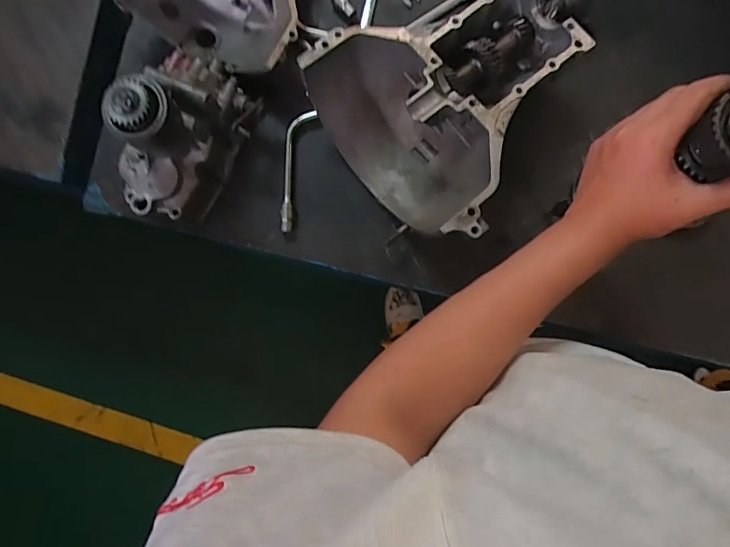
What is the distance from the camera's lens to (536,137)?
0.66 m

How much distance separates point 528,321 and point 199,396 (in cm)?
125.6

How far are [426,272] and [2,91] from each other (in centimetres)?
68.5

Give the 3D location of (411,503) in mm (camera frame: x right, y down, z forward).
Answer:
(20, 99, 204)

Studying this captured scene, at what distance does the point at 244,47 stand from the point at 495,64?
35.1 centimetres

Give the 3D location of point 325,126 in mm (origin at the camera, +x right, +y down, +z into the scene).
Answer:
(-56, -204, 649)

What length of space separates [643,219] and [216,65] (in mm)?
552

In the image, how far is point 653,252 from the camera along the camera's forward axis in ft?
2.23

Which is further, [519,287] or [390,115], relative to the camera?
[390,115]

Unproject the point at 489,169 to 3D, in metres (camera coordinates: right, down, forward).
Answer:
(0.143, -0.121, 0.555)

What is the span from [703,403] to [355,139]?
512 millimetres

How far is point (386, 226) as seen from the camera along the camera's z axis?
0.69 metres

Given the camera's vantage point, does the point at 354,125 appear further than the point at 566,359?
Yes

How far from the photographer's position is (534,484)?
25.4 cm

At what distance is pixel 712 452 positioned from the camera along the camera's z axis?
0.729 ft

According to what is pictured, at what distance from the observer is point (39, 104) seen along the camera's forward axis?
2.278 feet

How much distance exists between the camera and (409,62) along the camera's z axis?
60.7 centimetres

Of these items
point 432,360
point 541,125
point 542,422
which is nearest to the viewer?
point 542,422

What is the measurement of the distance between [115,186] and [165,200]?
146mm

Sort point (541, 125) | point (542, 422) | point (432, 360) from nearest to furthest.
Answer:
1. point (542, 422)
2. point (432, 360)
3. point (541, 125)

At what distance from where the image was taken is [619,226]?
0.37 meters

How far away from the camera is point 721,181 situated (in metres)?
0.35

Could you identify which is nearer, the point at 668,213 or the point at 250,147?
the point at 668,213
